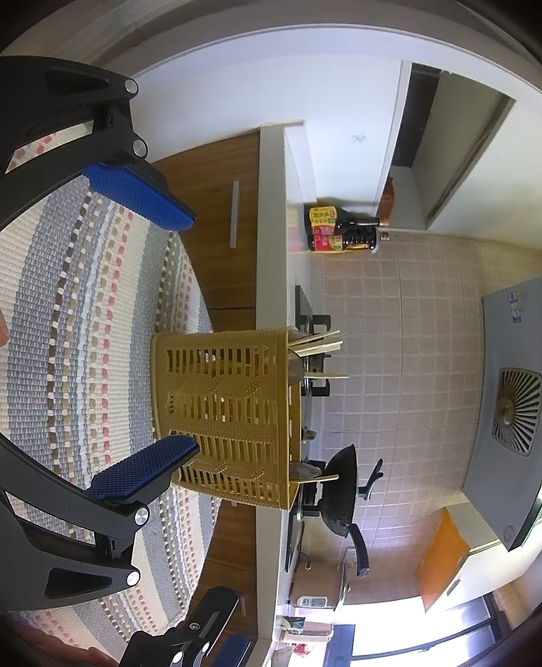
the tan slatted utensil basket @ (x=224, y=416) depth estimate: 22.5 cm
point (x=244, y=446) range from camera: 21.9 cm
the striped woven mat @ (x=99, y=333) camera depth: 18.5 cm
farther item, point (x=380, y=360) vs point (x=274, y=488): Point (x=380, y=360)
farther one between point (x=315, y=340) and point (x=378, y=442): Point (x=378, y=442)
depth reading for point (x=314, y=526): 91.9 cm
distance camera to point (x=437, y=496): 78.9 cm
